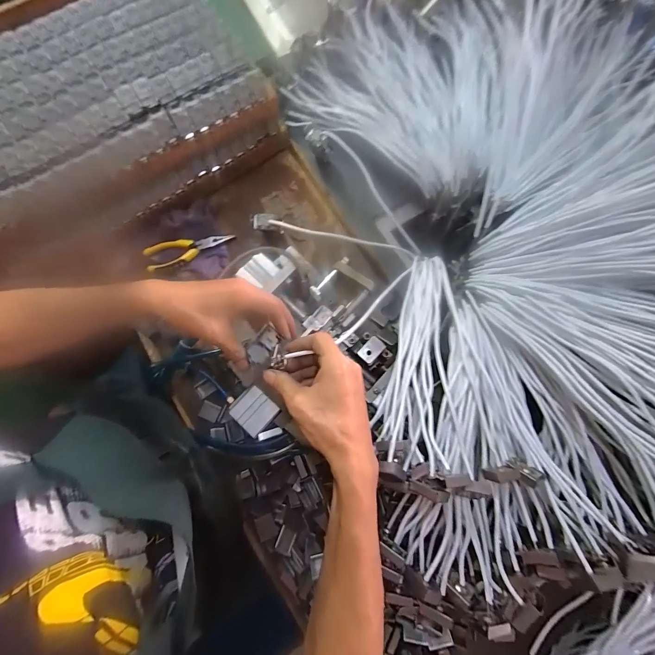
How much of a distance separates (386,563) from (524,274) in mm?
410

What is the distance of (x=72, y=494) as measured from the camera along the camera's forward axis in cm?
26.4

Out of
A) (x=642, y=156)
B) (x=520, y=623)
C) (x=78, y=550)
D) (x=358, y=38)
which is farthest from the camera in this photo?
(x=358, y=38)

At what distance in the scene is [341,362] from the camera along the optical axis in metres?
0.298

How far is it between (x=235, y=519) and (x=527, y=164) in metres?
0.664

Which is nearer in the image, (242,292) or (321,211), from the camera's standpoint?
(242,292)

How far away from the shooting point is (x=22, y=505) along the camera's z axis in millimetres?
226

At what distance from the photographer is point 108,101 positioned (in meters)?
0.425

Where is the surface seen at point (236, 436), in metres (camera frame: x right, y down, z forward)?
(-0.137, 0.163, 0.477)

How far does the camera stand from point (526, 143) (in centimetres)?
48.2

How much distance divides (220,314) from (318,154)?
1.260 ft

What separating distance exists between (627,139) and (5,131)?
833 mm

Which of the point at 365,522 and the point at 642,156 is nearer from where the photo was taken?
the point at 365,522

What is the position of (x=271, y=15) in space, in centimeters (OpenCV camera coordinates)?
(-12.2, -67.5, 69.0)

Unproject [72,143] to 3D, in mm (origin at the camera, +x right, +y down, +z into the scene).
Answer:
(-339, -244, 424)

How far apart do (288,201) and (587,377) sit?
1.689 feet

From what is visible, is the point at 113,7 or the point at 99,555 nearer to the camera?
the point at 99,555

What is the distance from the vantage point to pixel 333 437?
27.8 centimetres

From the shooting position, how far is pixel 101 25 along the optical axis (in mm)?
458

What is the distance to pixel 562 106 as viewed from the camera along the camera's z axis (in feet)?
1.570

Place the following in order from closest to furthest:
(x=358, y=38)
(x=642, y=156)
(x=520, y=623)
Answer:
1. (x=520, y=623)
2. (x=642, y=156)
3. (x=358, y=38)

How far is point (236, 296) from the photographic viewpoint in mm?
332

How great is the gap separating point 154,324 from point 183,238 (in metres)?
0.151
